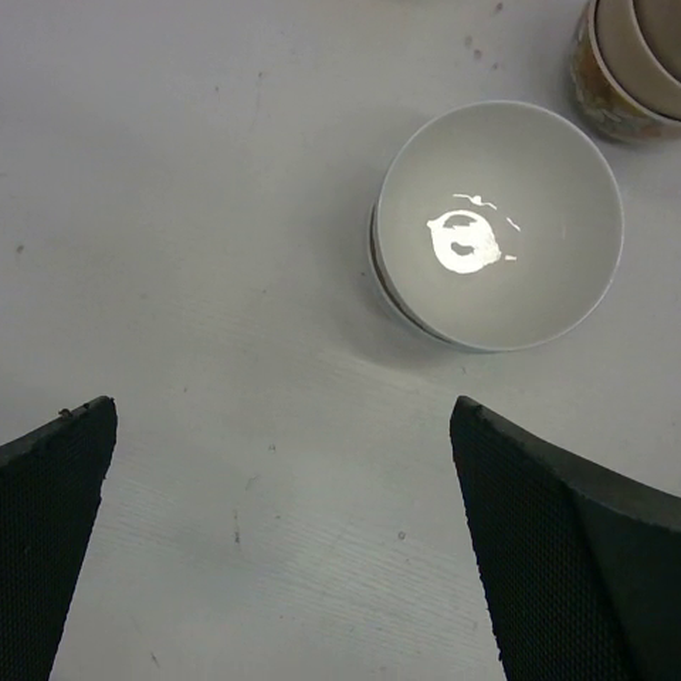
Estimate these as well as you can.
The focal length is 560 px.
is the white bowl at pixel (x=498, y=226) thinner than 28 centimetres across yes
